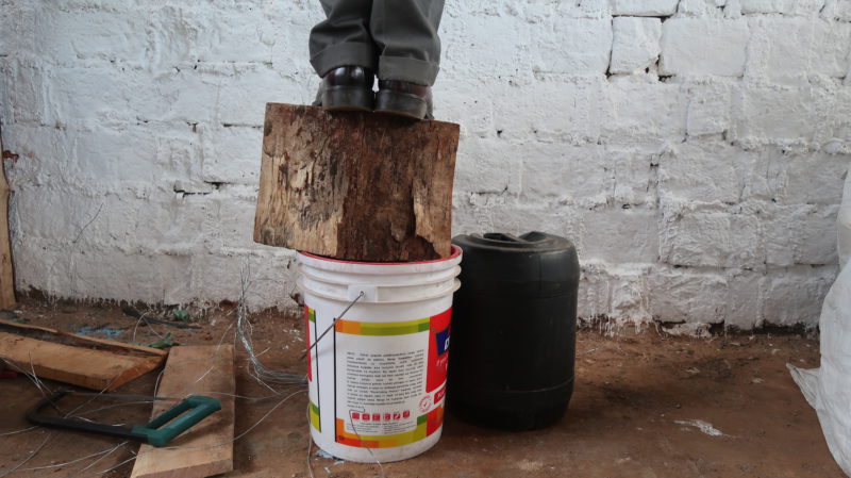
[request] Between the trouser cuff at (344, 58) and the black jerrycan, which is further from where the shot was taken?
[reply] black jerrycan
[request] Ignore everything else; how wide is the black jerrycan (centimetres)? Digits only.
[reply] 26
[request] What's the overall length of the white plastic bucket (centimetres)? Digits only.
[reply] 37
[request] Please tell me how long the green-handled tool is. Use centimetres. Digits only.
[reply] 38
